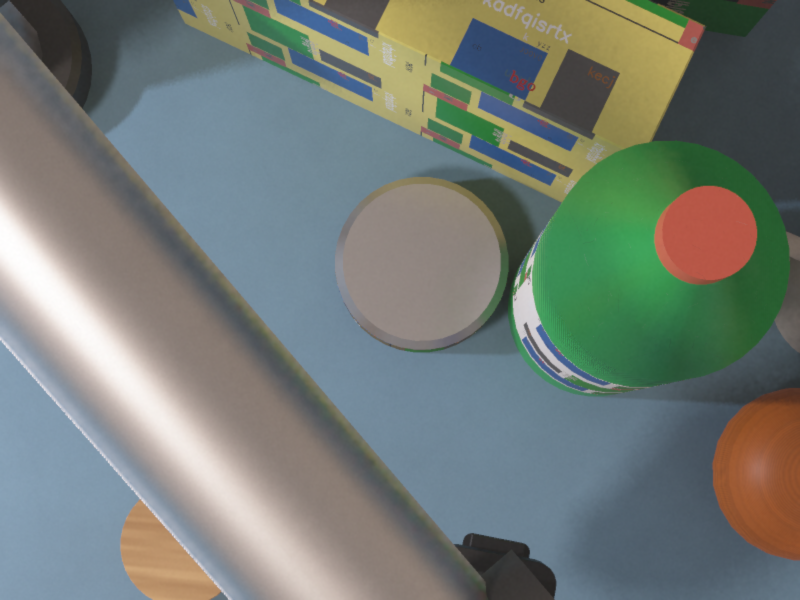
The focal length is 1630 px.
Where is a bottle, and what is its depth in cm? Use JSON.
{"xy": [650, 272], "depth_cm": 54.3}
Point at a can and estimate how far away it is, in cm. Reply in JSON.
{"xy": [421, 264], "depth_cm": 79.3}
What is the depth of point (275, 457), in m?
0.391
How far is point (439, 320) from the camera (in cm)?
79.0
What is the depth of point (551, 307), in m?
0.615
